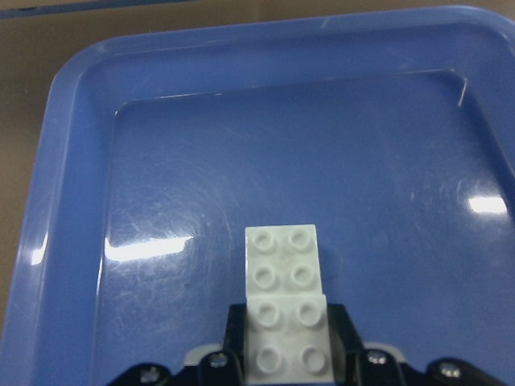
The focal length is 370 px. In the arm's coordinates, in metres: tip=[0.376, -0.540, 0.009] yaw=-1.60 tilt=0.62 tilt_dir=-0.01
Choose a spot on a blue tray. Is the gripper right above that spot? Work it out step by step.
Blue tray: pixel (362, 126)
Going straight down, the gripper lands at: (287, 330)
Error right in the picture ≈ 0.049 m
Error up in the picture ≈ 0.111 m
Picture right, in the arm's axes = (cos(yaw), sin(yaw)) = (cos(-1.60), sin(-1.60)) = (-0.029, -1.000)
Picture up, in the arm's axes = (-sin(yaw), cos(yaw)) = (1.000, -0.029)
Move = error right × picture right + error up × picture up = 0.049 × (-0.029, -1.000) + 0.111 × (1.000, -0.029) = (0.110, -0.052) m
Target = tip + move = (0.376, -0.540) + (0.110, -0.052) = (0.486, -0.592) m
Distance to move = √(0.110² + (-0.052)²) = 0.122 m
Lined up (within 0.02 m)? 0.122 ≥ 0.02, so no
